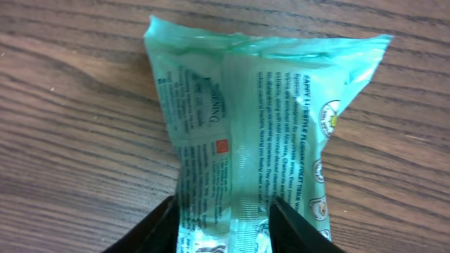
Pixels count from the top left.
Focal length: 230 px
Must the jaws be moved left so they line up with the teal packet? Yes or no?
no
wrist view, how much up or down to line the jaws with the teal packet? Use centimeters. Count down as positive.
-4.7
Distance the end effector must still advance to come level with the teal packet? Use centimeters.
1.2
